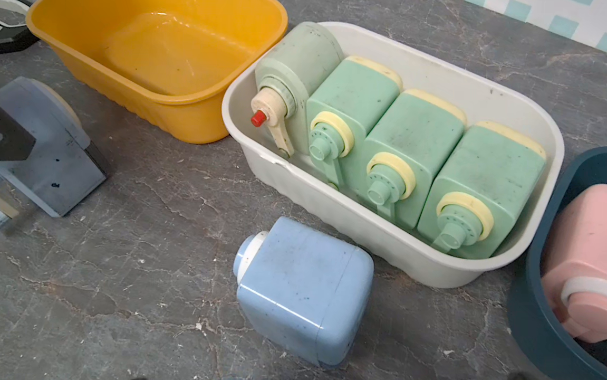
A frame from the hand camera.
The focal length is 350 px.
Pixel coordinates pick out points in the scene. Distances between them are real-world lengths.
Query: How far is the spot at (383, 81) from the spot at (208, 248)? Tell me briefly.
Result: 18.5 cm or so.
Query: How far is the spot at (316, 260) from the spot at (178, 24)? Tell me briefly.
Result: 39.4 cm or so.
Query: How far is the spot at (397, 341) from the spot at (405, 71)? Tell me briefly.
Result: 22.4 cm or so.
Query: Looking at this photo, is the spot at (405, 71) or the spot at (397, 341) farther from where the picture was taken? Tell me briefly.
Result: The spot at (405, 71), I'd say.
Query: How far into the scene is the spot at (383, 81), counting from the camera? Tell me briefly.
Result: It's 27.1 cm away.
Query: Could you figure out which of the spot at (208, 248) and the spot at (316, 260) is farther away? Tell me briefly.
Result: Probably the spot at (208, 248).
